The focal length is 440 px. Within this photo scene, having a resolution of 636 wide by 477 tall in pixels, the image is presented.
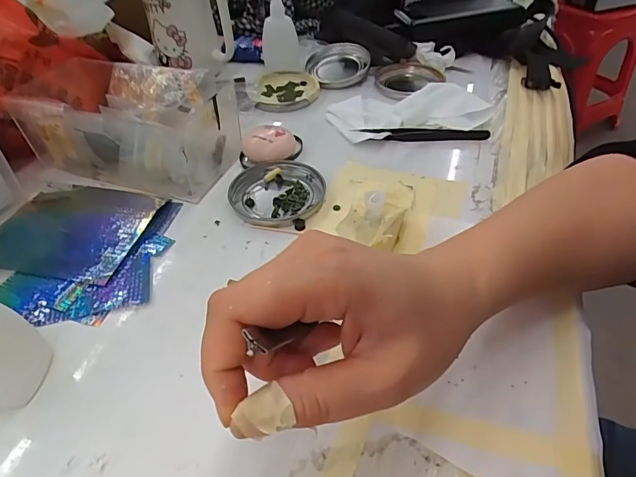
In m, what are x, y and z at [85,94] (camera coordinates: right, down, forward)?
(-0.231, -0.143, 0.436)

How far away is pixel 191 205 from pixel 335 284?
24.5cm

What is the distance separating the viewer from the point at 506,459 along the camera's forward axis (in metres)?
0.215

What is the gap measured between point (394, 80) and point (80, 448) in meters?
0.473

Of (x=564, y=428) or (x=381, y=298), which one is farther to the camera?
(x=564, y=428)

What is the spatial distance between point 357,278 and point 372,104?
0.352 meters

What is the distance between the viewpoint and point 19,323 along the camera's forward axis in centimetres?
25.0

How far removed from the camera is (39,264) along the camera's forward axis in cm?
31.8

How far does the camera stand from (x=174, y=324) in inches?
11.18

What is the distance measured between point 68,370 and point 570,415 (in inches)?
11.18

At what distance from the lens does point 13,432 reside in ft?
0.773

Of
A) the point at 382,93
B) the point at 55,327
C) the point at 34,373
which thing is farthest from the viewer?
the point at 382,93

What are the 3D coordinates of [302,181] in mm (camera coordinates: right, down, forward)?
(-14, -51, 387)

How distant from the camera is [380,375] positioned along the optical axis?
0.525 feet

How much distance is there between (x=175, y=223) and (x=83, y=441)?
0.557ft

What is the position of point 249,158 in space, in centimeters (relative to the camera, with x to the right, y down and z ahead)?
(-6.2, -7.3, 39.9)

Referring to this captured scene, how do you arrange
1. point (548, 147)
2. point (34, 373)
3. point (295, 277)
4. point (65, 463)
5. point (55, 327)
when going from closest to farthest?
point (295, 277) < point (65, 463) < point (34, 373) < point (55, 327) < point (548, 147)

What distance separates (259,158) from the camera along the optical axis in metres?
0.392

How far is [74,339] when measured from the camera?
0.907ft

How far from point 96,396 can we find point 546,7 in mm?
713

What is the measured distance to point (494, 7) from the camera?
0.559m

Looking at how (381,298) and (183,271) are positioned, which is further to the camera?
(183,271)

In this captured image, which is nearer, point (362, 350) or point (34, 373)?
point (362, 350)
